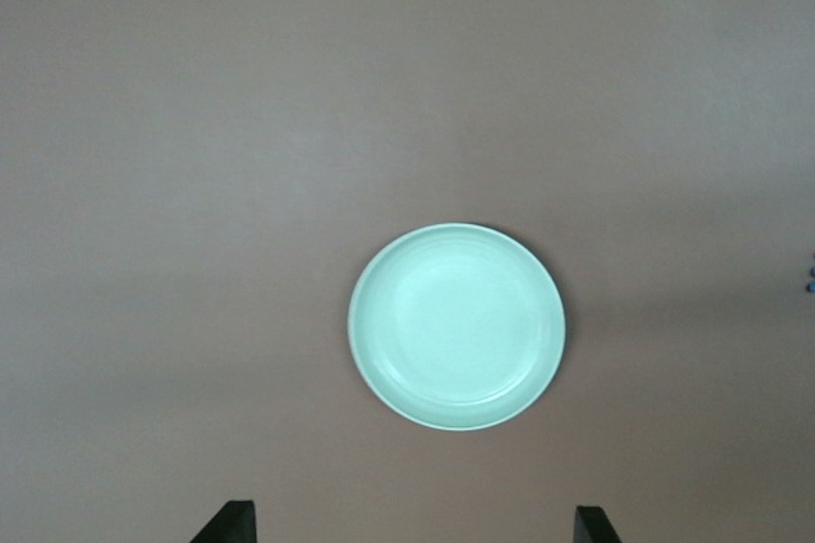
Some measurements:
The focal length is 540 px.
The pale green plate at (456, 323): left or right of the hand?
right
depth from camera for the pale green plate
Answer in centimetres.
51.9 centimeters
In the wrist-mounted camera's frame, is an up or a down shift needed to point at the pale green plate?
up
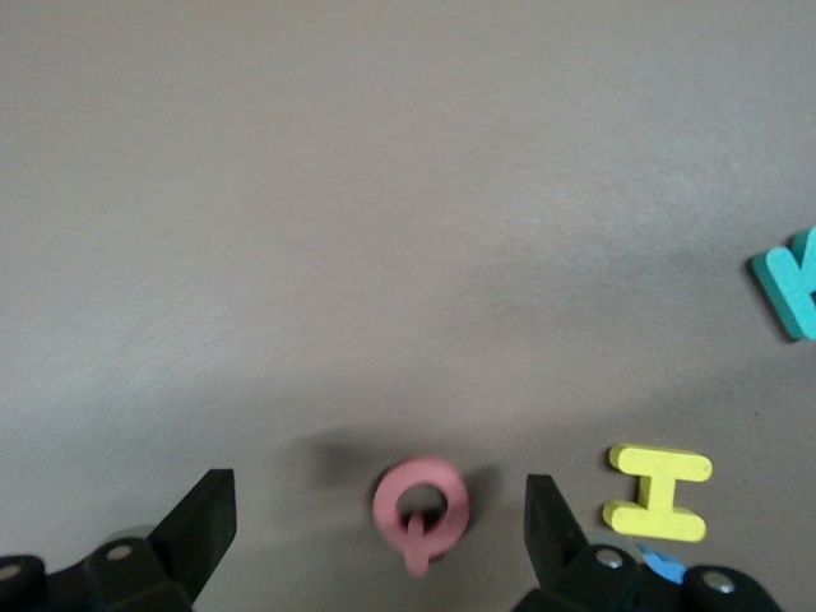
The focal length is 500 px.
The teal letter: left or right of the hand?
right
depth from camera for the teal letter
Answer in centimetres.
16.5 centimeters
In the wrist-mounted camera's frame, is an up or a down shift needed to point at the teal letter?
up
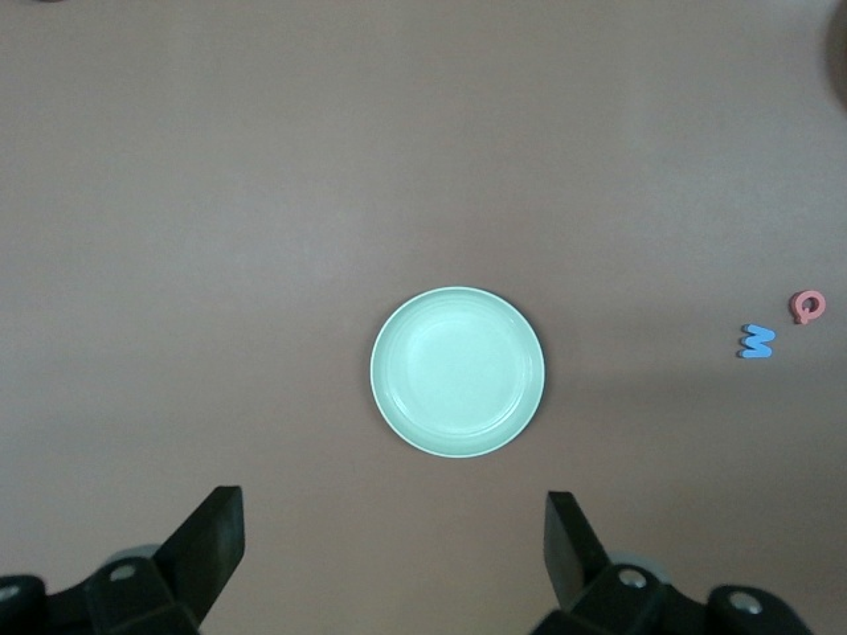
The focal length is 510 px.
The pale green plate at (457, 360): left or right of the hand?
right
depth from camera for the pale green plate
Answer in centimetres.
60.6 centimeters
